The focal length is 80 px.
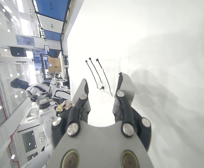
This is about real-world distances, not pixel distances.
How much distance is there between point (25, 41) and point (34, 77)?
6.426 feet

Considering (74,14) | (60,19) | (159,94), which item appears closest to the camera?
(159,94)

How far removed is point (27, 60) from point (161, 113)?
598.4cm

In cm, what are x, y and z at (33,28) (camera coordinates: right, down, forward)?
(-378.0, -280.2, 375.1)

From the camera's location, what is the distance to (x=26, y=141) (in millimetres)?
4084

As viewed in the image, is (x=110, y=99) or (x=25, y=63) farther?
(x=25, y=63)

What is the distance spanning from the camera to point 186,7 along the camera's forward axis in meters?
0.071

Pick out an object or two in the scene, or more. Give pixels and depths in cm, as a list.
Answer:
- white table (143, 39): 11.0 cm

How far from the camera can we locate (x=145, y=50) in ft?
0.361

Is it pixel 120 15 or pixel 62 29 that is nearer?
pixel 120 15

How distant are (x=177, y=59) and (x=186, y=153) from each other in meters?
0.110

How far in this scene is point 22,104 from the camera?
4716 mm

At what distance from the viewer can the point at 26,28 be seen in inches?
146.70

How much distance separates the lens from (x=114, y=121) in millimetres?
190

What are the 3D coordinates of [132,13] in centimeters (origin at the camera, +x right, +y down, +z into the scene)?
(4.7, -11.1, 11.9)

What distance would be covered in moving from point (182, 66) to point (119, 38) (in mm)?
114

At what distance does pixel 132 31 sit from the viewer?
12.3cm

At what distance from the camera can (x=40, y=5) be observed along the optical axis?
2.167 m
